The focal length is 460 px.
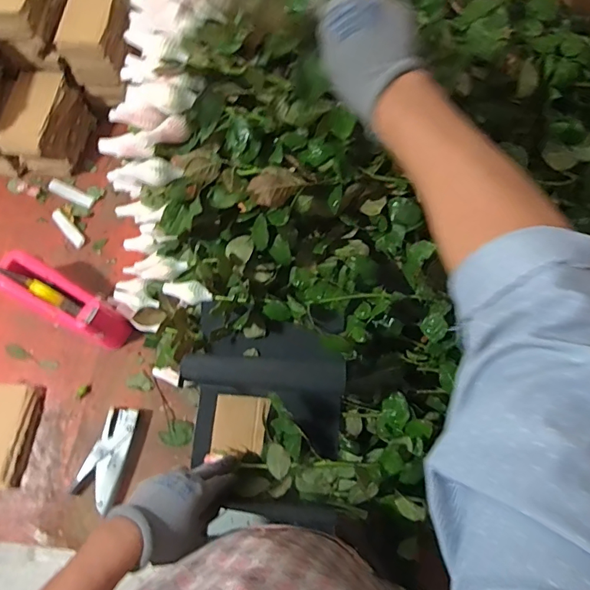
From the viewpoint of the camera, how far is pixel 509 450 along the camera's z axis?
9.22 inches

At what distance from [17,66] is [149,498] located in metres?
0.81

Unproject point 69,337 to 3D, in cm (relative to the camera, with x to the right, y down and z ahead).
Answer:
(-38.1, 7.2, 77.3)

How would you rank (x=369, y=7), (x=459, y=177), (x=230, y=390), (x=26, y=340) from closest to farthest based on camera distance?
(x=459, y=177)
(x=369, y=7)
(x=230, y=390)
(x=26, y=340)

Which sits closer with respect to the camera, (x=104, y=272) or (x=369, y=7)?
(x=369, y=7)

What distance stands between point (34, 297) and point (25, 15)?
467mm

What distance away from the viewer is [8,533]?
0.68 meters

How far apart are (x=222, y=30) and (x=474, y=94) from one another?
0.33m

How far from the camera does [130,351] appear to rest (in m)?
0.77

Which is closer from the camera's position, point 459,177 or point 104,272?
point 459,177

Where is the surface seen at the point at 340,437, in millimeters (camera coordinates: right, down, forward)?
(67, 210, 676)

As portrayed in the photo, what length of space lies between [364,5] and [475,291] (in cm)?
27.1

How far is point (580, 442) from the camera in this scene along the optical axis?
0.23m

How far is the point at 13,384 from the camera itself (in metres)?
0.72

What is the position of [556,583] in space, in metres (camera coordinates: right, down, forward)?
(0.108, 0.120, 0.190)

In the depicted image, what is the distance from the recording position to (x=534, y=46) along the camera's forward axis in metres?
0.62

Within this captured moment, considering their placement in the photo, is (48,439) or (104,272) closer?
(48,439)

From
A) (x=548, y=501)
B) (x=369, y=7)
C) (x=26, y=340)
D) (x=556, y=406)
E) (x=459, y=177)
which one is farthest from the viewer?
(x=26, y=340)

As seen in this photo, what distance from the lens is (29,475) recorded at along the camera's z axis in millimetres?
702

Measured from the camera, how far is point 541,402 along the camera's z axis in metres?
0.24

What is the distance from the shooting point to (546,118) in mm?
641

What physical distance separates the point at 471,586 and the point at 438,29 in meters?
0.60

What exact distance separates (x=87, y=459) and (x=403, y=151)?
62.9 cm
